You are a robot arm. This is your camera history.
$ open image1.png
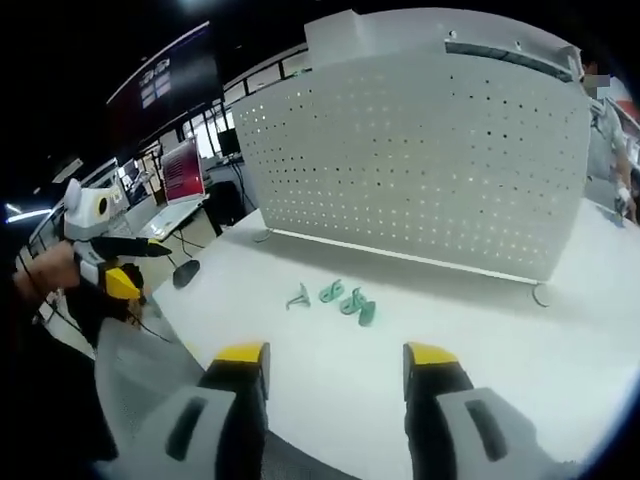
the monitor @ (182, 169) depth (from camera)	65.0 cm
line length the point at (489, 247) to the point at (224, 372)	39.7 cm
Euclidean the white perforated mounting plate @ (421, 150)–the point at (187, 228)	373.0 cm
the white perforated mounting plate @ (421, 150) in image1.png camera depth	27.5 cm
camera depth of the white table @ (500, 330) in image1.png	23.2 cm
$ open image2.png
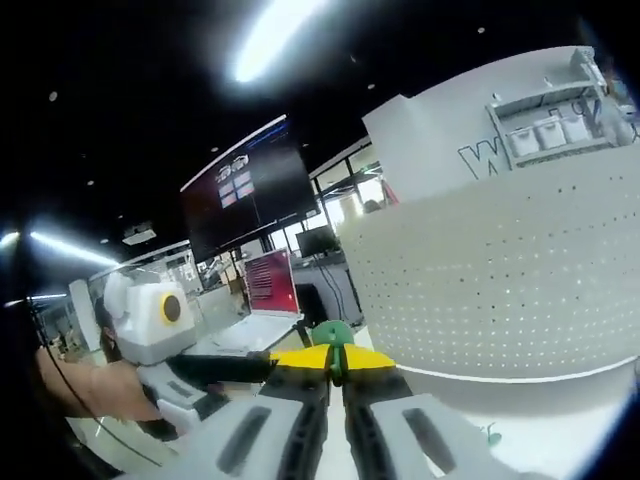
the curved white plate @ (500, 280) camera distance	23.6 cm
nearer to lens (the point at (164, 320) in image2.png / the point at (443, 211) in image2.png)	the point at (164, 320) in image2.png
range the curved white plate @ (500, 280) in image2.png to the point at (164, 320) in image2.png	39.6 cm
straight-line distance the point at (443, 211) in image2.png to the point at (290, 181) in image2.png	46.0 cm
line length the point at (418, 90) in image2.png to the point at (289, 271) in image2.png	297.8 cm
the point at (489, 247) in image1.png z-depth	29.8 cm
